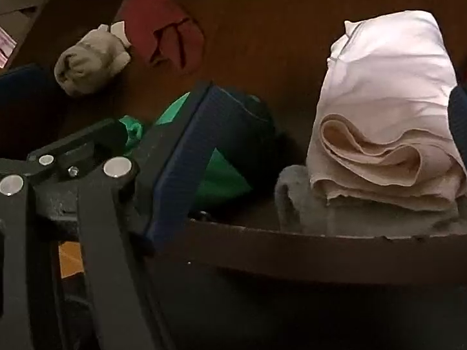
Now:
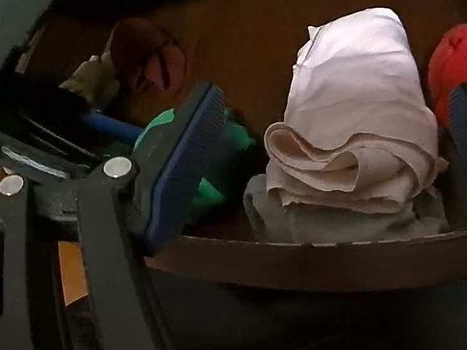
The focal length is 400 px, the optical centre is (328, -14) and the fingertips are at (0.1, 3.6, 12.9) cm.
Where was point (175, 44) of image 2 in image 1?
[194, 23]
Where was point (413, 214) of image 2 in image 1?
[458, 214]
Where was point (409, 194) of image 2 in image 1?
[457, 193]
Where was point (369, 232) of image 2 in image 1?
[414, 228]
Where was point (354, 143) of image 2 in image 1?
[407, 139]
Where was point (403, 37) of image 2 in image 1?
[441, 42]
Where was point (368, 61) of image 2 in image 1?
[408, 61]
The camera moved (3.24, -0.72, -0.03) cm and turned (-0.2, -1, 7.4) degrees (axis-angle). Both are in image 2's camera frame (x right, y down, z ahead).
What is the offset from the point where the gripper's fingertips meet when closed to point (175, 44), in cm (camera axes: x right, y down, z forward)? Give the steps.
In image 1: (194, 23)
Lens distortion: too large to triangulate
Estimated depth ≈ 34.4 cm
Right of the camera ≈ -14.0 cm
Down from the camera ≈ 5.4 cm
Offset = (right, down, depth) - fingertips = (-14.0, 5.4, 34.4) - (0.1, 3.6, 12.9) = (-14.1, 1.8, 21.5) cm
Between the fingers? no
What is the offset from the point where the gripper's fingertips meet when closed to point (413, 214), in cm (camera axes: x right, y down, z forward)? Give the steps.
In image 1: (458, 214)
Lens distortion: too large to triangulate
Estimated depth ≈ 15.9 cm
Right of the camera ≈ 3.9 cm
Down from the camera ≈ 10.5 cm
Offset = (right, down, depth) - fingertips = (3.9, 10.5, 15.9) - (0.1, 3.6, 12.9) = (3.8, 6.9, 3.0) cm
Between the fingers? no
